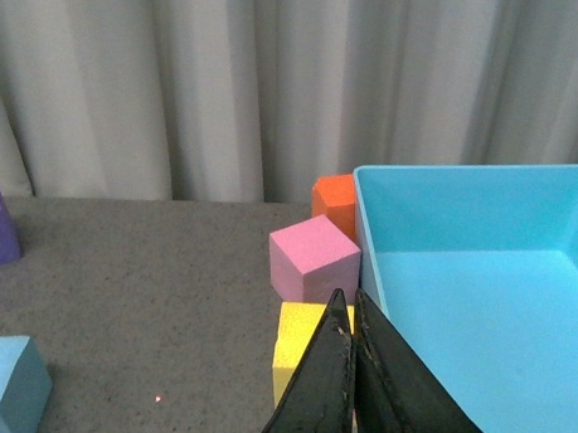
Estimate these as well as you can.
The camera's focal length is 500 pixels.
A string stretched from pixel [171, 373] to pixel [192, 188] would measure 28 centimetres.
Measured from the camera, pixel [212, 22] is 49 centimetres away.
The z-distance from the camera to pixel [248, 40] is 51 centimetres.
